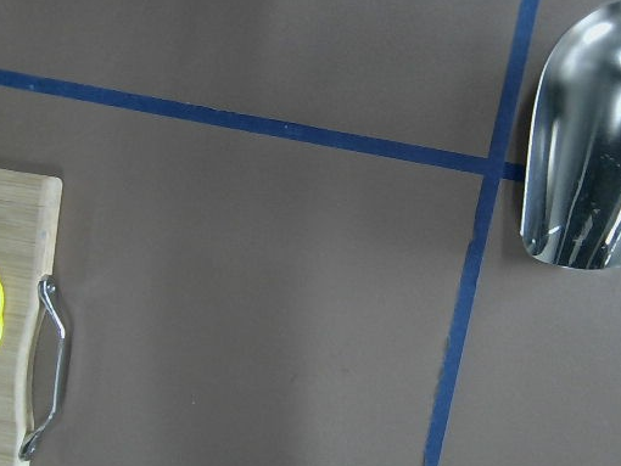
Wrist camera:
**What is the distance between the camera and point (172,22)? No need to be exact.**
Roughly 343 mm

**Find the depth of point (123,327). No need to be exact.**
Roughly 354 mm

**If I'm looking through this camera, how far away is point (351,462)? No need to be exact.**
Roughly 351 mm

